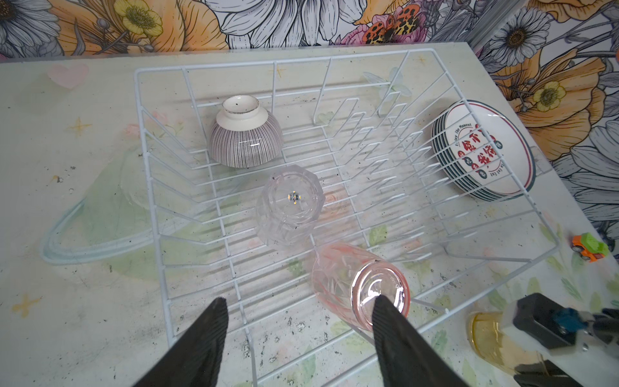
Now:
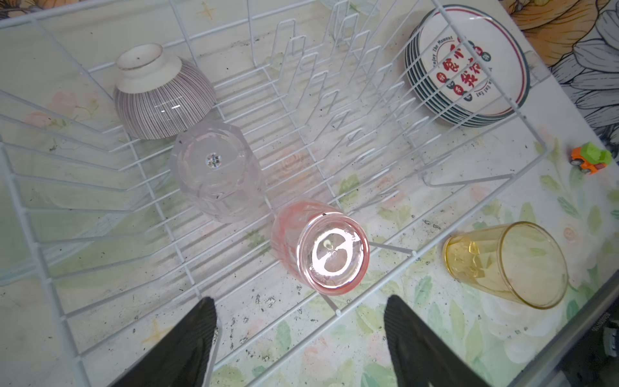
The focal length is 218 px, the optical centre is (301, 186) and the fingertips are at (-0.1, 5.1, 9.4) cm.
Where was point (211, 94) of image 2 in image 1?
[282, 140]
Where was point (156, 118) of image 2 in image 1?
[241, 151]
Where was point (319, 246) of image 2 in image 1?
[367, 288]
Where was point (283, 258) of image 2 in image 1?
[321, 291]
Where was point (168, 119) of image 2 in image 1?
[250, 154]
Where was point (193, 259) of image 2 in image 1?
[243, 276]
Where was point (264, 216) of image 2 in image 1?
[308, 250]
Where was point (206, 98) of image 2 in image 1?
[279, 143]
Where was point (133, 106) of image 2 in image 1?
[227, 139]
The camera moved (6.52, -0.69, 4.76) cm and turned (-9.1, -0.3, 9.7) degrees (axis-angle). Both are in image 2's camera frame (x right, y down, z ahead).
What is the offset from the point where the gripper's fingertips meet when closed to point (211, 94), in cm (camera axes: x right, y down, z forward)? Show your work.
Match in image 1: (282, 140)
Lens distortion: small
Without the rotation = (282, 140) rotated by (9.1, 0.3, -9.7) degrees = (271, 107)
Parallax in x = 271 − 211 = 60 px
Pixels from centre = 271 − 301 = -30 px
Depth = (focal length × move right − pixels from centre × move ahead) ÷ parallax = (218 × 6.52 − (-30) × 4.76) ÷ 60 = (1421.36 − (-142.8)) ÷ 60 = 1564.16 ÷ 60 = 26.1 cm
Right of the camera ≈ -10.7 cm
Down from the camera ≈ -10.2 cm
Offset = (right, down, depth) − fingertips = (-10.7, -10.2, 26.1) − (-0.1, 5.1, 9.4) = (-10.6, -15.3, 16.7) cm
Is that point where the fingertips would close? no
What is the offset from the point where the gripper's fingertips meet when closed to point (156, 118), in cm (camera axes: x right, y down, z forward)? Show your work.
Match in image 1: (241, 151)
Lens distortion: small
Without the rotation = (241, 151) rotated by (9.1, 0.3, -9.7) degrees = (232, 126)
Parallax in x = 232 − 156 = 76 px
Pixels from centre = 232 − 301 = -69 px
Depth = (focal length × move right − pixels from centre × move ahead) ÷ parallax = (218 × 6.52 − (-69) × 4.76) ÷ 76 = (1421.36 − (-328.44)) ÷ 76 = 1749.8 ÷ 76 = 23.0 cm
Right of the camera ≈ -15.3 cm
Down from the camera ≈ -6.7 cm
Offset = (right, down, depth) − fingertips = (-15.3, -6.7, 23.0) − (-0.1, 5.1, 9.4) = (-15.2, -11.8, 13.6) cm
Is that point where the fingertips would close? no
